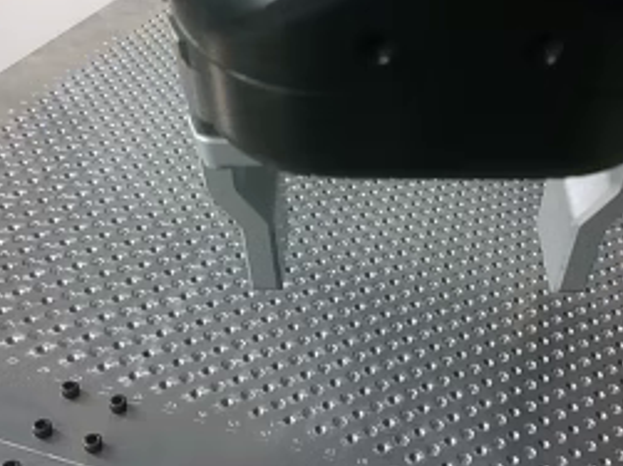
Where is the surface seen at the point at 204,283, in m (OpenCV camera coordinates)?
(-0.077, 0.037, 0.555)

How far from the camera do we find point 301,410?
1.552 feet

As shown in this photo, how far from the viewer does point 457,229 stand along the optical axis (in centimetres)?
66.3

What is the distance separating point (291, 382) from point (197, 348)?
0.067 meters

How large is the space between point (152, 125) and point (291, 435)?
1.232 feet

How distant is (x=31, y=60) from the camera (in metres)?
0.790

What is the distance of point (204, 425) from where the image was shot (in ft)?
1.488

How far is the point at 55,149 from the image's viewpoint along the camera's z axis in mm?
665

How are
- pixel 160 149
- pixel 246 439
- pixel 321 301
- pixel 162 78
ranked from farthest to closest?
pixel 162 78
pixel 160 149
pixel 321 301
pixel 246 439

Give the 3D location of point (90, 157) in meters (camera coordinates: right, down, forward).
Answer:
(-0.189, -0.065, 0.664)

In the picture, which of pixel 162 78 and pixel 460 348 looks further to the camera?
pixel 162 78

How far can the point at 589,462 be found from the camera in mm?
471

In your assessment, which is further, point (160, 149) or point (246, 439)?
point (160, 149)

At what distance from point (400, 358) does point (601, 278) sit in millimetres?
224

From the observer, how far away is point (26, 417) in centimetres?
44.1

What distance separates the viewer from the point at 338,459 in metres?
0.447

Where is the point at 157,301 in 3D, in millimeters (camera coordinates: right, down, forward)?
(-106, 47, 533)

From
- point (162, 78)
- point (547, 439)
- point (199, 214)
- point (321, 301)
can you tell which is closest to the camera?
point (547, 439)

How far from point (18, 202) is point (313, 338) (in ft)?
0.846

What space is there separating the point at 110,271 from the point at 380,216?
0.235m

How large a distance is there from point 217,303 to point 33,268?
0.129m

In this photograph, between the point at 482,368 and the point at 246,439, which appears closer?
the point at 246,439

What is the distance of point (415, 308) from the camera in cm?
56.7
